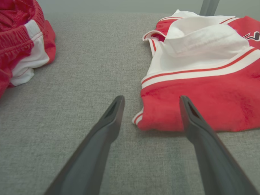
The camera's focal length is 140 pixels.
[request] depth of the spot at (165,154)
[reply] 11.4 centimetres
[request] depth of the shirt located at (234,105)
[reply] 12.2 centimetres
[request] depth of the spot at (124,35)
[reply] 23.0 centimetres
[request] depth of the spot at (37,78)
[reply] 17.2 centimetres
